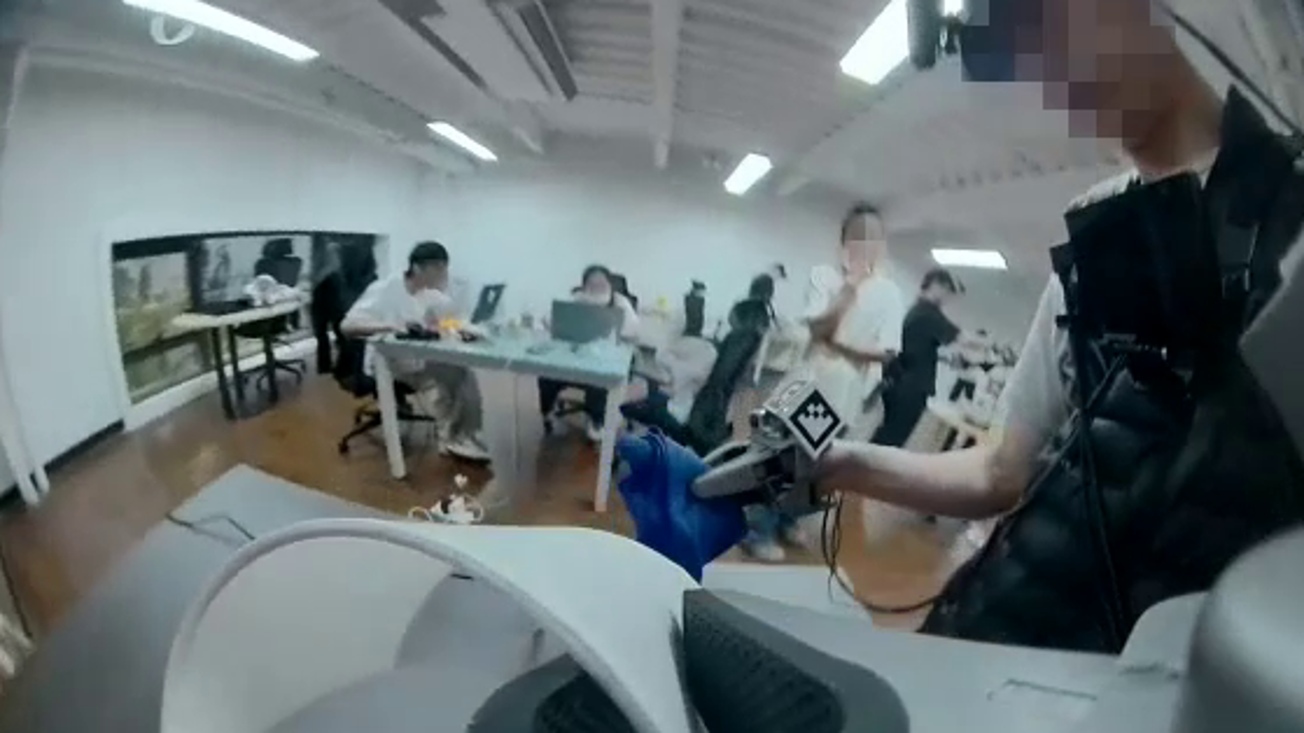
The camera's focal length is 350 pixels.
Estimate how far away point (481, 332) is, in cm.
151.8
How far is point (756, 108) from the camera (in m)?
2.652
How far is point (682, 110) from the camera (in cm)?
295.8
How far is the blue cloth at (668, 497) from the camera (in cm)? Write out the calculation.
True size ~ 17.8 cm
Edges: (618, 440), (719, 554)
Size in the image = sqrt((719 - 618)**2 + (554 - 440)**2) = 152 px
Distance from the camera = focal length * true size / size in the image = 350 * 17.8 / 152 = 41.0 cm
